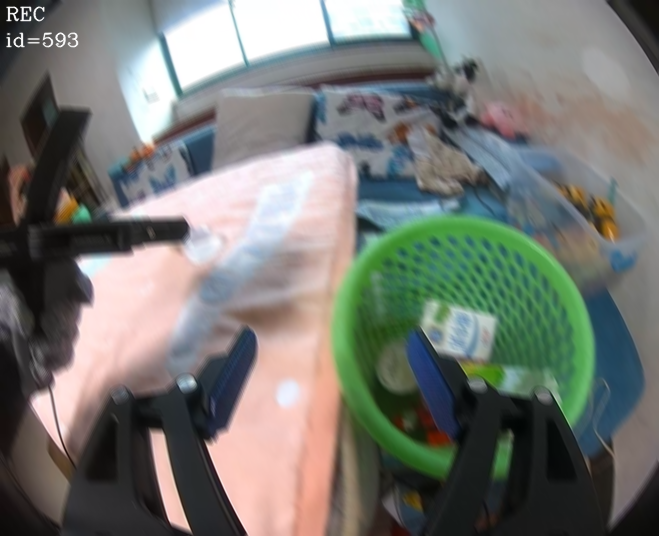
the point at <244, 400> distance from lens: 18.2 cm
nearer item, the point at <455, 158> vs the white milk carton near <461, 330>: the white milk carton near <461, 330>
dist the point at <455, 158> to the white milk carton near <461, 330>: 82.4 cm
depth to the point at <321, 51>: 134.8 cm
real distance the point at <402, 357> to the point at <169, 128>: 199.0 cm
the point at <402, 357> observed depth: 33.0 cm
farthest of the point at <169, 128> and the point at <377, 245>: the point at <169, 128>
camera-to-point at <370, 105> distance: 97.7 cm
